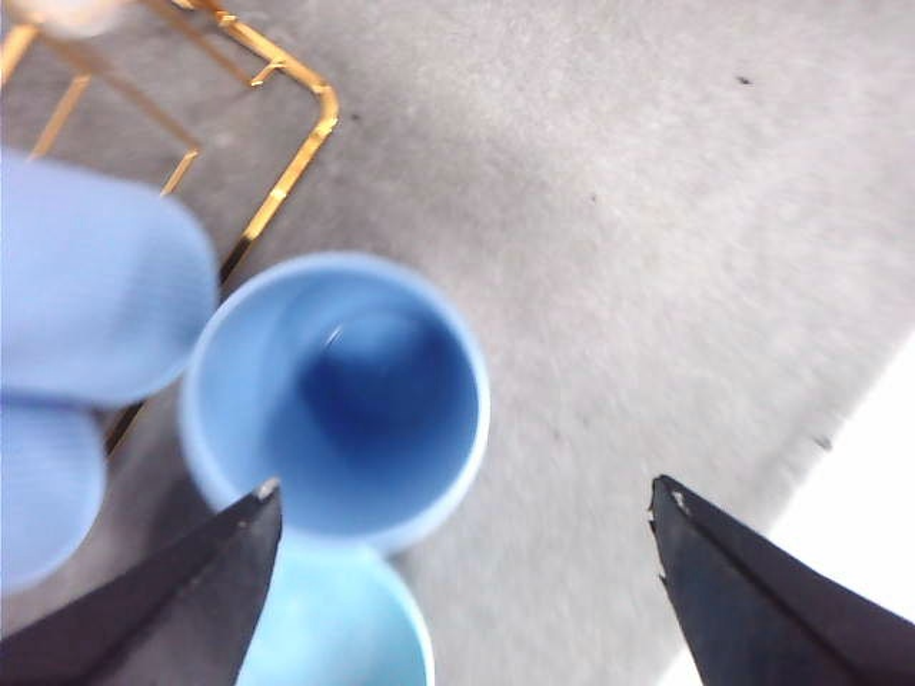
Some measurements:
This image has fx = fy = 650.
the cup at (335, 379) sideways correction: 6 cm to the left
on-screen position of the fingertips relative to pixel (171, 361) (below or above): below
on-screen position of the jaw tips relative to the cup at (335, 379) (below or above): below
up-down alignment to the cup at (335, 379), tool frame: 4 cm down
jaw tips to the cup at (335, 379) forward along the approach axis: 15 cm
